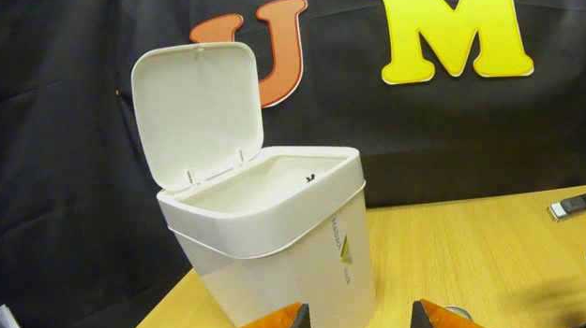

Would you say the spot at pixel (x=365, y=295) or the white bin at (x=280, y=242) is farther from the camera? The spot at pixel (x=365, y=295).
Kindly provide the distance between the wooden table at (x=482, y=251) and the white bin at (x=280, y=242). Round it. 41 centimeters.
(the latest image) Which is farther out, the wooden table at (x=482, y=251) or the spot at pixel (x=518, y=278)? The wooden table at (x=482, y=251).
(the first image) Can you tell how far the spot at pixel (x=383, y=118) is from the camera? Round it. 61 centimeters.
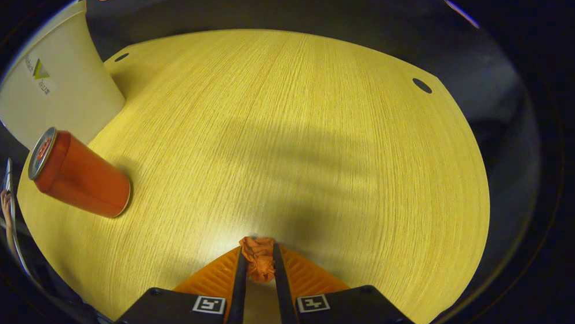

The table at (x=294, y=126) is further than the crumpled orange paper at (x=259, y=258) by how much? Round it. 8 centimeters.
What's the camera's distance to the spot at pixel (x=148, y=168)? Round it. 16 centimeters.
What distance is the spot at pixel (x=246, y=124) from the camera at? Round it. 19 centimeters.
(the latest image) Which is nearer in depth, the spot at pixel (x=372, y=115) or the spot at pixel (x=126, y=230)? The spot at pixel (x=126, y=230).
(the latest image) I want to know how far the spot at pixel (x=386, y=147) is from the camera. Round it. 20 centimeters.
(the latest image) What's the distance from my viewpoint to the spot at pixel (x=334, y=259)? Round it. 14 centimeters.
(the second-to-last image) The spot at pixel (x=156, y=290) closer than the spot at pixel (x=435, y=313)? Nope.
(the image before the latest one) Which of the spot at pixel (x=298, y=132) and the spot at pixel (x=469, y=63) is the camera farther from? The spot at pixel (x=298, y=132).
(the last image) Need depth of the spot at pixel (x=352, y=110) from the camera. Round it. 22 centimeters.
